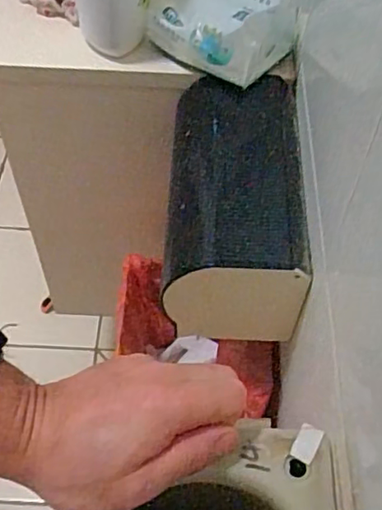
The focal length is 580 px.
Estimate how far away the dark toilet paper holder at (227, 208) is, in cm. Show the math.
Edge pixels: (232, 84), (232, 339)
Physical size ~ 24.3 cm
Size in the image = 339 - 84 = 255 px
Depth = focal length * physical size / size in the image = 580 * 24.3 / 255 = 55.3 cm
